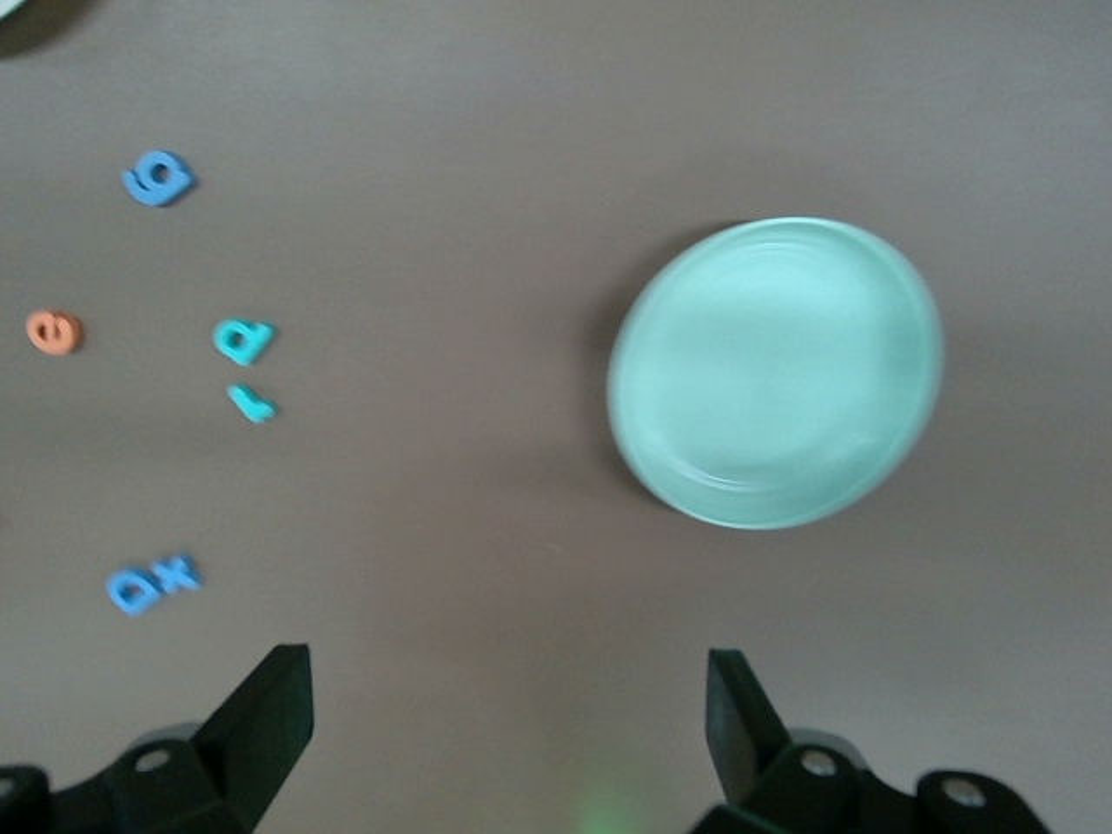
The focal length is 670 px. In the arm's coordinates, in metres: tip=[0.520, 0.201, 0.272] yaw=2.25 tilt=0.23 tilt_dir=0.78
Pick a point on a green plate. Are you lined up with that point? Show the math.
Green plate: at (777, 357)
Spot straight below the gripper: (527, 367)
Gap right in the image ≈ 0.158 m
Gap up in the image ≈ 0.005 m
Image right, in the arm's axes = (cos(yaw), sin(yaw)) = (cos(2.25), sin(2.25)) = (-0.628, 0.778)
Image up, in the arm's axes = (-sin(yaw), cos(yaw)) = (-0.778, -0.628)
Move = gap right × image right + gap up × image up = 0.158 × (-0.628, 0.778) + 0.005 × (-0.778, -0.628) = (-0.103, 0.120) m
Goal = tip + move = (0.520, 0.201) + (-0.103, 0.120) = (0.417, 0.321) m
Length of the move = √((-0.103)² + 0.120²) = 0.158 m
Lined up (within 0.02 m)? 0.158 ≥ 0.02, so no
